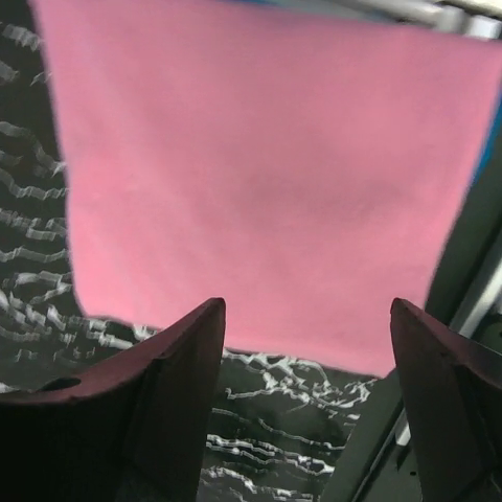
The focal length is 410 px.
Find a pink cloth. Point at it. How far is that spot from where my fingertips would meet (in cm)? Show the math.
Where the fingertips would meet: pixel (306, 309), depth ≈ 14.9 cm
Pink cloth: pixel (273, 161), depth ≈ 24.0 cm
Forward = object depth − fingertip depth = 24.0 − 14.9 = 9.1 cm
Right of the fingertips ≈ -2.1 cm
Down from the fingertips ≈ -7.4 cm
Total distance = √(forward² + right² + down²) = √(9.1² + (-2.1)² + (-7.4)²) = 11.9 cm
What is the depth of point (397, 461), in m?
0.397
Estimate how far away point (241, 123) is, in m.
0.232
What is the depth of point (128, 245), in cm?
27.8
